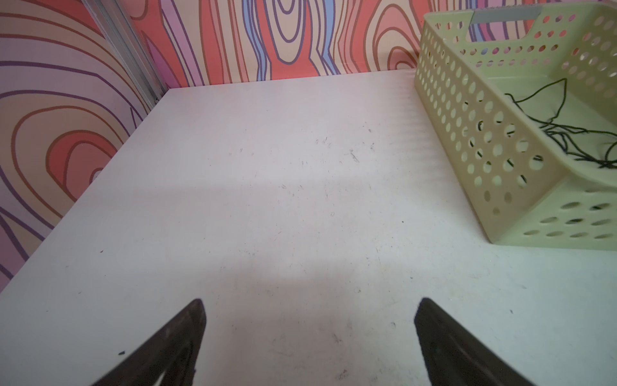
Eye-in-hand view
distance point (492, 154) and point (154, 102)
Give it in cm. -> 52.8 cm.
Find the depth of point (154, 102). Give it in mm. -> 420 mm.
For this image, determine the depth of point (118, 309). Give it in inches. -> 6.4 in.
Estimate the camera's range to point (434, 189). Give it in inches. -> 8.2 in.
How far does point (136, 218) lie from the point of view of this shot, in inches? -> 8.5 in.
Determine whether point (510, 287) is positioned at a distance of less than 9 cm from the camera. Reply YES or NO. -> NO.
